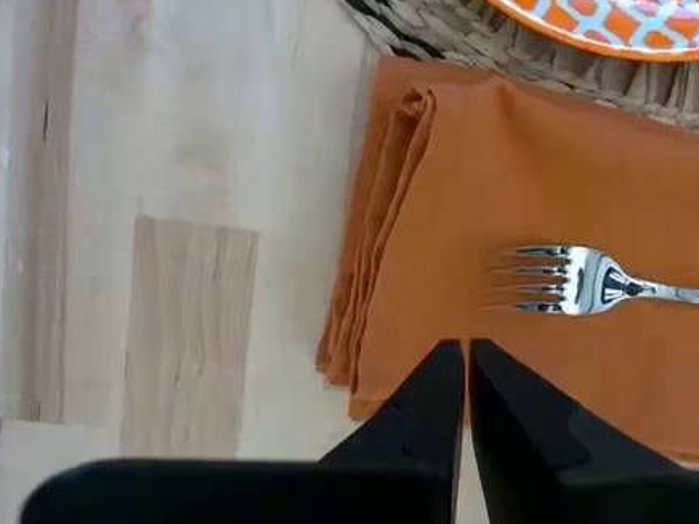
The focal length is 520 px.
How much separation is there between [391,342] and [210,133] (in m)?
0.088

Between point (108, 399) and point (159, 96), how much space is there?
4.00 inches

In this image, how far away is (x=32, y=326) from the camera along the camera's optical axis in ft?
0.599

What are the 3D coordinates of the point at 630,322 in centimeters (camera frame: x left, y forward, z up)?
(-9.2, 15.9, -2.0)

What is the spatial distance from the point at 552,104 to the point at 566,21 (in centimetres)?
2.6

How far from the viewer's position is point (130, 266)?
0.590ft

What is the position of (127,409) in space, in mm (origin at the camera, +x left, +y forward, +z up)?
(74, 185, -50)

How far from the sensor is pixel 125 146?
0.175m

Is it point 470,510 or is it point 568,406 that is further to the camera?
point 470,510

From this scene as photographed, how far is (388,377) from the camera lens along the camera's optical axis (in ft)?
0.513

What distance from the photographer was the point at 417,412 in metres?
0.069

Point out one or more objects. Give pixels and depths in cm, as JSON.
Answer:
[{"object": "fork", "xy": [654, 290], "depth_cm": 15.8}]

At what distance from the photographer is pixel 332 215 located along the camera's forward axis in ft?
0.576

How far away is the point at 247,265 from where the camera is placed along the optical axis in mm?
179

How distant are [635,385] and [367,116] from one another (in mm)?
123

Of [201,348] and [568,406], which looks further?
[201,348]

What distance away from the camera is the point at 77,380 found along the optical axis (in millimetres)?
185
